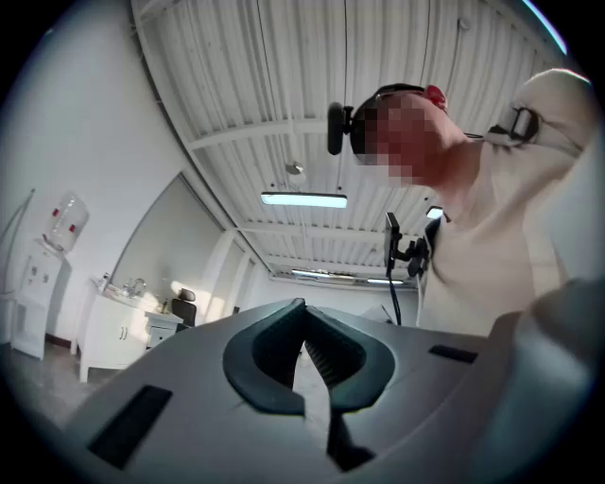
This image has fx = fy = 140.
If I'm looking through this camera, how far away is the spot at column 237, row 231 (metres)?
3.130 metres
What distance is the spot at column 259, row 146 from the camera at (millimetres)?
1625 millimetres
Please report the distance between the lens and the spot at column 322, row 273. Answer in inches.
172.5 inches
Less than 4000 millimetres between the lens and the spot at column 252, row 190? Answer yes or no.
yes
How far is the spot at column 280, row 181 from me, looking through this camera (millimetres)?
2076 millimetres
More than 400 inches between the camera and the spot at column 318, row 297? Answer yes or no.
no
